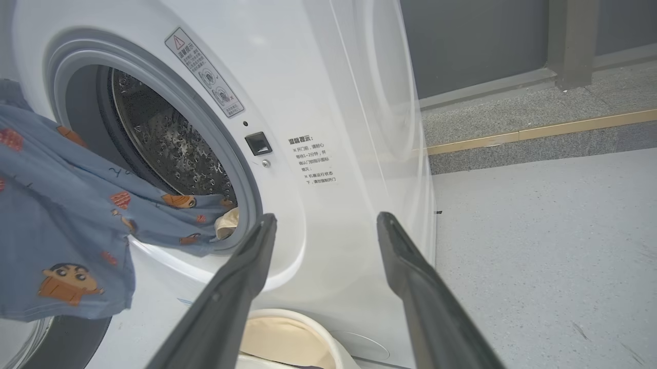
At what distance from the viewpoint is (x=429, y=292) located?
69 mm

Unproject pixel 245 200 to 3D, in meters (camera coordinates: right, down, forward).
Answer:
(-0.102, 0.021, 0.317)

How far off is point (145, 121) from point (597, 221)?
1007 millimetres

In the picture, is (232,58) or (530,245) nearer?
(232,58)

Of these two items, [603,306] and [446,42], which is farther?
[446,42]

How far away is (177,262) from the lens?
50.8 centimetres

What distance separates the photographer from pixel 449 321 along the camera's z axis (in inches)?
2.40

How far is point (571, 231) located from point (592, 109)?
16.22 inches

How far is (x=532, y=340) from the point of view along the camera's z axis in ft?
1.415

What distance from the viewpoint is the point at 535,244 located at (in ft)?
1.877

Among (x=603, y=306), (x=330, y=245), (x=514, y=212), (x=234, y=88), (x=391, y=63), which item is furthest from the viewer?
(x=514, y=212)

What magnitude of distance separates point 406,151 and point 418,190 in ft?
0.334

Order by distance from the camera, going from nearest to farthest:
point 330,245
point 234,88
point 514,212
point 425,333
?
point 425,333, point 234,88, point 330,245, point 514,212

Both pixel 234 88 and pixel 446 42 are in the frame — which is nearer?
pixel 234 88

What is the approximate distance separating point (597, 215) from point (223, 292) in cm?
84.1

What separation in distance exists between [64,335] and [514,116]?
1.246 metres

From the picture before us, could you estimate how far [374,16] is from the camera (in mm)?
306

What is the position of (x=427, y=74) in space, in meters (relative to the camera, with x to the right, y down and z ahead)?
(0.415, -0.455, 1.035)

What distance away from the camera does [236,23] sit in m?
0.175

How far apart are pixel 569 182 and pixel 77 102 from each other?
1089 millimetres

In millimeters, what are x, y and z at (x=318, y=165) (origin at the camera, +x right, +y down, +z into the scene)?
(-8, -16, 225)

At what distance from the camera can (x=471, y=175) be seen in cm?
83.6

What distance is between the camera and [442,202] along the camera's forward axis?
0.782 metres
